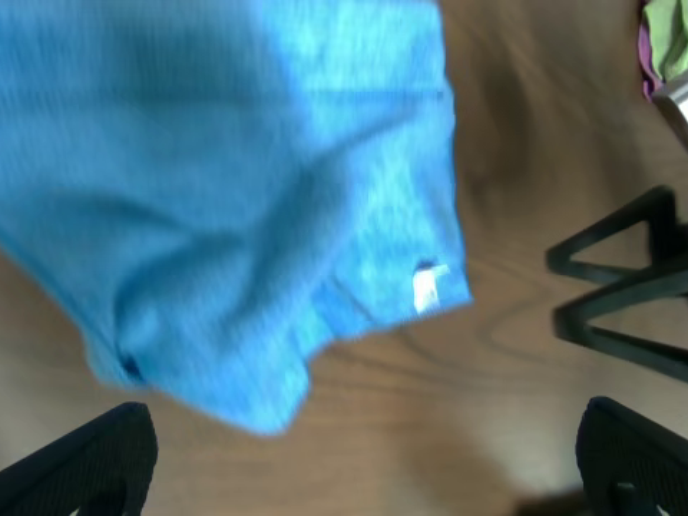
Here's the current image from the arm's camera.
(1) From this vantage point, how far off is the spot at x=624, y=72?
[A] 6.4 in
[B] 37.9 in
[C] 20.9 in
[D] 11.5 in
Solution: [C]
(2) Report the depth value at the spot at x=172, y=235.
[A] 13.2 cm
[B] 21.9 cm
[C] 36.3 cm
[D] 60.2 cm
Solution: [B]
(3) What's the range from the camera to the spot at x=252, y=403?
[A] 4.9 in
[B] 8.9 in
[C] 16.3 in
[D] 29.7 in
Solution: [B]
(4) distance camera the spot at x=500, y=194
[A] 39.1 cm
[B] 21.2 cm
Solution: [A]
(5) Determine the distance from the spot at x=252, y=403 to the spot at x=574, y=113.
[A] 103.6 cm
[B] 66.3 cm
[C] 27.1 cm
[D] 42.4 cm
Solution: [D]
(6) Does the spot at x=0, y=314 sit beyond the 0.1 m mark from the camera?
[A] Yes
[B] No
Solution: [A]
